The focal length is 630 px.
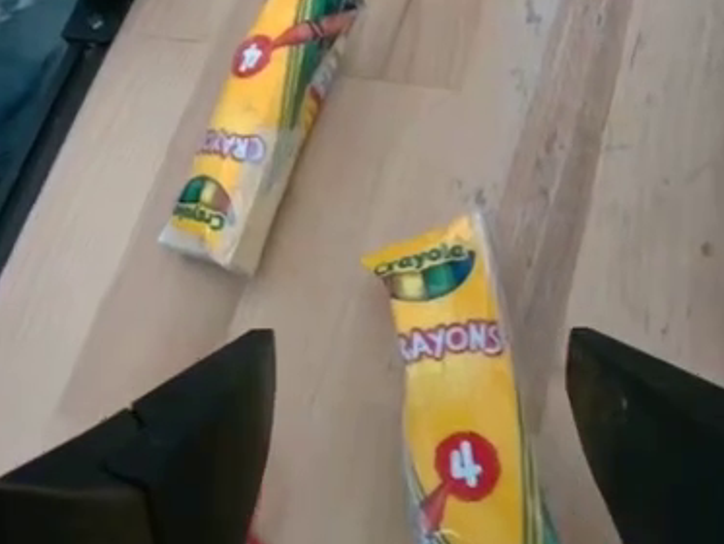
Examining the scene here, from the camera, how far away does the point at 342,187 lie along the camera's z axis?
0.655 feet

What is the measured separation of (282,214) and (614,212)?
10.0cm

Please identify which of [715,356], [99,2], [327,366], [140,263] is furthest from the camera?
[99,2]

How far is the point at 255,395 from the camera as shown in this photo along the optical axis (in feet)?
0.300

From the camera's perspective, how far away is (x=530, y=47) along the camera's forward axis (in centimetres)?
19.9

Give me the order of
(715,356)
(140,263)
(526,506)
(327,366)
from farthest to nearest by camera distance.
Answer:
(140,263) > (327,366) > (715,356) > (526,506)

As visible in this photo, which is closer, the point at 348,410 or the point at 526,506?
the point at 526,506

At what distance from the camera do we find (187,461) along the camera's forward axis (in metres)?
0.068

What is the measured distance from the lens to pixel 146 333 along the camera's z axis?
0.200 metres

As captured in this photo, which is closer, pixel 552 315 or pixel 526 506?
pixel 526 506

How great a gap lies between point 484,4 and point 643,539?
176 mm

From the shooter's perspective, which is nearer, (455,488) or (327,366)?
(455,488)

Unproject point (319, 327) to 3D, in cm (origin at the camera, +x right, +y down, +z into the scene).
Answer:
(-1.3, 1.6, 18.7)

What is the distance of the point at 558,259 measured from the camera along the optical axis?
0.581 ft

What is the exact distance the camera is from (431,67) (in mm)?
205

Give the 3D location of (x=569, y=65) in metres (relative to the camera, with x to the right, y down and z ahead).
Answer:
(0.065, -0.065, 0.194)

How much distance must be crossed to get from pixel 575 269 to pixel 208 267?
112 millimetres

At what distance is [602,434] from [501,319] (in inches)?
2.44

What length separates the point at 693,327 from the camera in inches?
6.45

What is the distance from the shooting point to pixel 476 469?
0.142 m

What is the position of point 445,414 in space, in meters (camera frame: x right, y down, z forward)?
(0.019, 0.033, 0.146)

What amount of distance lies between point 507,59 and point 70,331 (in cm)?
16.8
